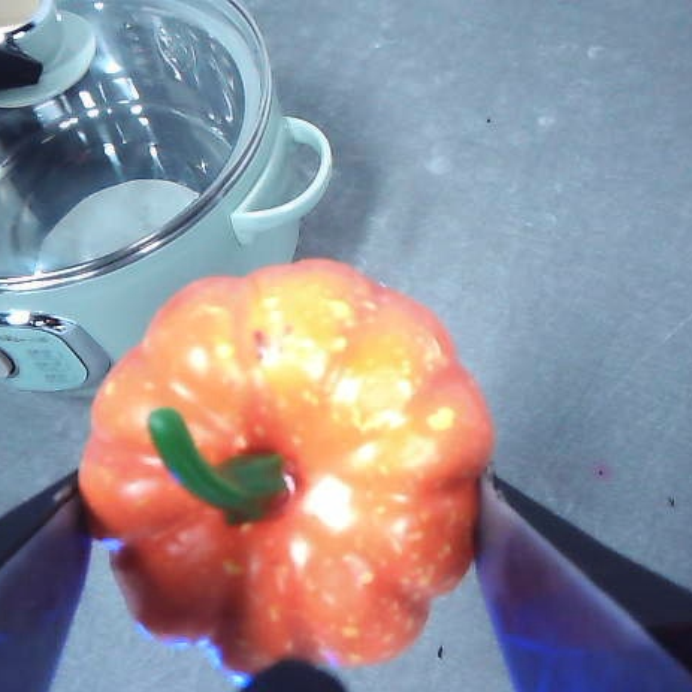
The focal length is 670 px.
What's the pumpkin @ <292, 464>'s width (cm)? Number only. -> 6.6
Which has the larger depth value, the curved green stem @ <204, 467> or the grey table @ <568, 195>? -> grey table
